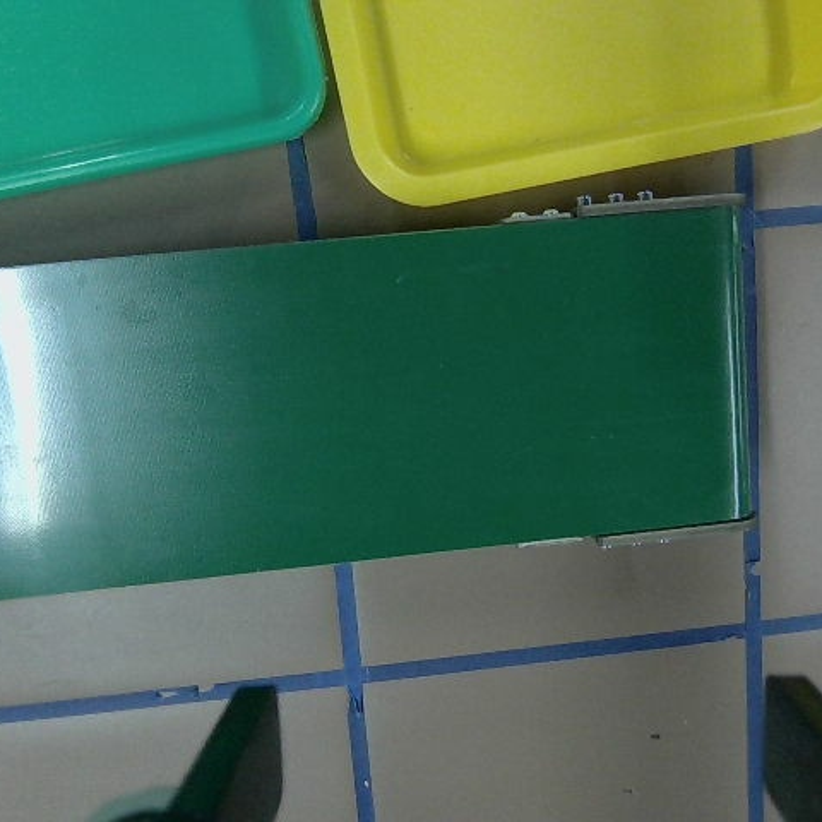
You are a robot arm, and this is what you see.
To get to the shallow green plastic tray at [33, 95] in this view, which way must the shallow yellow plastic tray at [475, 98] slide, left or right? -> Left.
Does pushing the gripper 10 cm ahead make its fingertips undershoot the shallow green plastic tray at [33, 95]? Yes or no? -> Yes.
